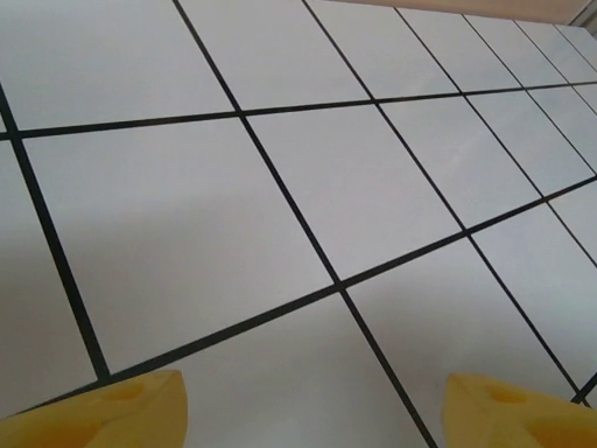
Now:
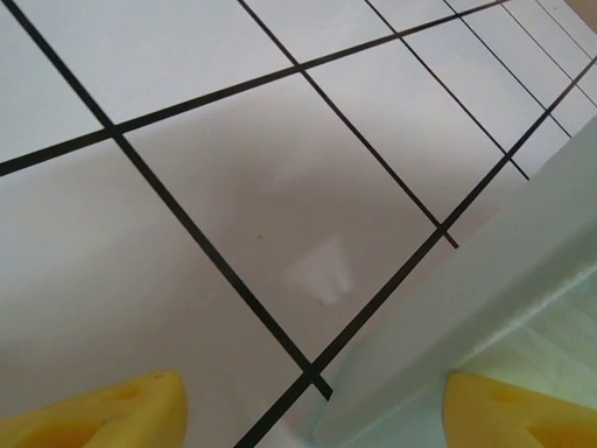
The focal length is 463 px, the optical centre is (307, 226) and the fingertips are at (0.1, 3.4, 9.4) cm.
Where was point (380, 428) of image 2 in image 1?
out of view
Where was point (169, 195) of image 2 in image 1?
[377, 346]
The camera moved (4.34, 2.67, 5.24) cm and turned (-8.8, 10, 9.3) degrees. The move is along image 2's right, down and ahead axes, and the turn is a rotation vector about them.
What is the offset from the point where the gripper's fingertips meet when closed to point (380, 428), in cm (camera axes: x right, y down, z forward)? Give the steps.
In image 1: out of view, so can't triangulate
Depth by eye ≈ 10.6 cm
Right of the camera = (x − centre x) × depth / focal length = (380 − 307) × 10.6 / 463 = 1.7 cm
Down from the camera = (y − centre y) × depth / focal length = (428 − 226) × 10.6 / 463 = 4.6 cm
From the fingertips = (right, down, depth) − fingertips = (1.7, 4.6, 10.6) − (0.1, 3.4, 9.4) = (1.6, 1.2, 1.2) cm
Is that point where the fingertips would close? maybe
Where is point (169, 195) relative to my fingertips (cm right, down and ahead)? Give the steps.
In image 1: (377, 346)
Lens distortion: small
Corrected for the turn = (377, 346) rotated by (8.8, -10, -9.3) degrees = (307, 266)
Shift in x = 307 − 169 = 138 px
Pixels from centre = 307 − 307 = 0 px
Depth = (focal length × move right − pixels from centre × move ahead) / shift = (463 × 4.34 − 0 × 5.24) / 138 = (2009.42 − 0) / 138 = 2009.42 / 138 = 14.6 cm
Right of the camera = (x − centre x) × depth / focal length = (169 − 307) × 14.6 / 463 = -4.4 cm
Down from the camera = (y − centre y) × depth / focal length = (195 − 226) × 14.6 / 463 = -1.0 cm
From the fingertips = (right, down, depth) − fingertips = (-4.4, -1.0, 14.6) − (0.1, 3.4, 9.4) = (-4.5, -4.4, 5.2) cm
Is that point where the fingertips would close? no
